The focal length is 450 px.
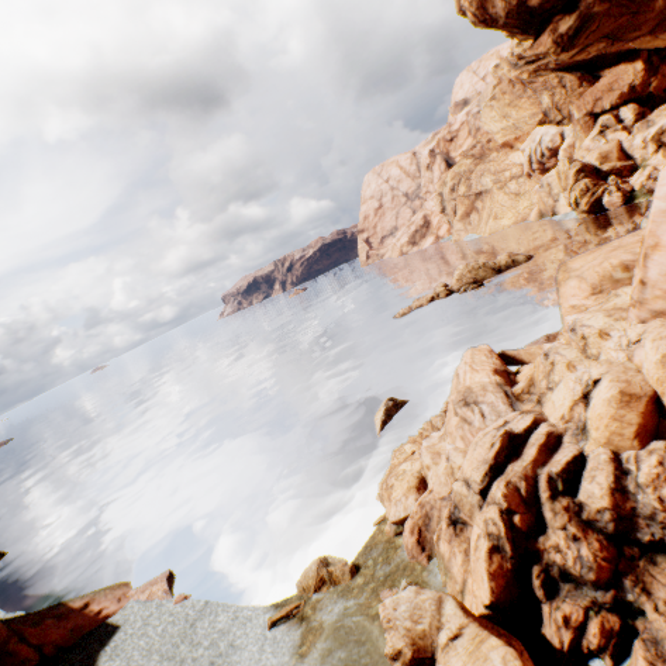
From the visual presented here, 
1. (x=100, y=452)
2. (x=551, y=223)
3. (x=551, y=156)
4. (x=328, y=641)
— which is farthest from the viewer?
(x=551, y=156)

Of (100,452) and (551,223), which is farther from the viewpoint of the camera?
(551,223)

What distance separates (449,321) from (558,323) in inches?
504

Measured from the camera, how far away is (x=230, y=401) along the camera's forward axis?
54101 millimetres

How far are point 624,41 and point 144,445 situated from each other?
200 ft

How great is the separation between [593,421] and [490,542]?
4.04 m

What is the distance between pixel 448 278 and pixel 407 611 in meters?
58.6

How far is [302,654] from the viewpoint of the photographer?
1471 cm

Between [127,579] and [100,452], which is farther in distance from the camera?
[100,452]

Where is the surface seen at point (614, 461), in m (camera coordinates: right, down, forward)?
(6.73, 3.07, 11.65)

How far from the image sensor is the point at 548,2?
33675 millimetres

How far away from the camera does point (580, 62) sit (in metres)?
71.6

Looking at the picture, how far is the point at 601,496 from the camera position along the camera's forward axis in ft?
37.5

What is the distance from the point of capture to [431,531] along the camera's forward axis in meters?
15.8

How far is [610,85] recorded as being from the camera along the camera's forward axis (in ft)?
215

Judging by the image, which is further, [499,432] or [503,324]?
[503,324]

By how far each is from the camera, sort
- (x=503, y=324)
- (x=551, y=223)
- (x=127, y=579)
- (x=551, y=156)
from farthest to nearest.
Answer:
(x=551, y=156) > (x=551, y=223) > (x=503, y=324) > (x=127, y=579)

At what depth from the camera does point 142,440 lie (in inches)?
2190

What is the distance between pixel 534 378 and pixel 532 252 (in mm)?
46685

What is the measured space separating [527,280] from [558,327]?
15.6 m

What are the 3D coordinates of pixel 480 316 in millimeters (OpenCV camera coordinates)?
(13298, -1624, 42573)

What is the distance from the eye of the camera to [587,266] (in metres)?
15.0

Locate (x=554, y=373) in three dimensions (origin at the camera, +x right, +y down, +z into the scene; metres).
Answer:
(6.55, 1.20, 14.21)
